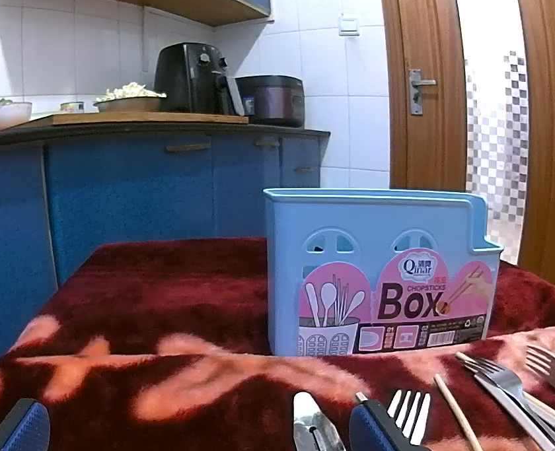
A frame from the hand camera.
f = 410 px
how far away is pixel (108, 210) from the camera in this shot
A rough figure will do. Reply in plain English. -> The depth at pixel (108, 210) is 71cm.
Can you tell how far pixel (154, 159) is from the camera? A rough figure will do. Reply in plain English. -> Looking through the camera, pixel (154, 159) is about 82cm away.
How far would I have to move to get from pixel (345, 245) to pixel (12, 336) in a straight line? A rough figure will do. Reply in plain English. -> From pixel (345, 245) to pixel (12, 336) it is 56cm.
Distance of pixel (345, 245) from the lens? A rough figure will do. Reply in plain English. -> By my estimate, pixel (345, 245) is 27cm from the camera.
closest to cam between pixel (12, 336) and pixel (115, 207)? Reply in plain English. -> Of pixel (12, 336) and pixel (115, 207), the one in front from the camera's view is pixel (12, 336).
